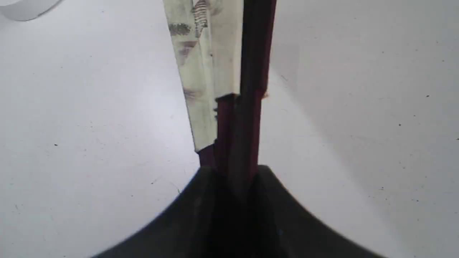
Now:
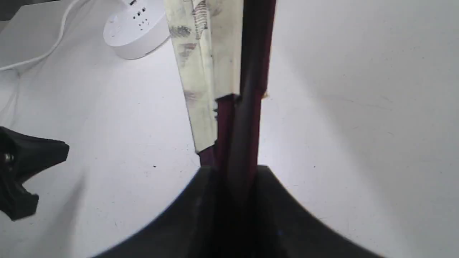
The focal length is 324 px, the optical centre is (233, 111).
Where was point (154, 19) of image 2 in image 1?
out of view
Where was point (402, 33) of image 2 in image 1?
[298, 11]
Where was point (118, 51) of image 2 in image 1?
[3, 12]
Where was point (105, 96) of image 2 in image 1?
out of view
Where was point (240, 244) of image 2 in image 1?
on the gripper
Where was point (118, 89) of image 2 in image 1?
[6, 57]
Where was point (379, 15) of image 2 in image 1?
out of view
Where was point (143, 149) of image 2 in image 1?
[40, 128]
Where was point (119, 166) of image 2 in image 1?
[14, 146]
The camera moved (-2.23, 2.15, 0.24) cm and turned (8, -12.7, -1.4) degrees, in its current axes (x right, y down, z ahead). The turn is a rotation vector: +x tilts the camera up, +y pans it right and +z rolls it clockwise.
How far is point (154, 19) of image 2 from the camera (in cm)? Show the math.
In image 1: out of view, so can't triangulate
Depth by eye: about 48.4 cm
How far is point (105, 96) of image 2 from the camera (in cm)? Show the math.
In image 1: out of view, so can't triangulate
Depth by eye: about 50.3 cm
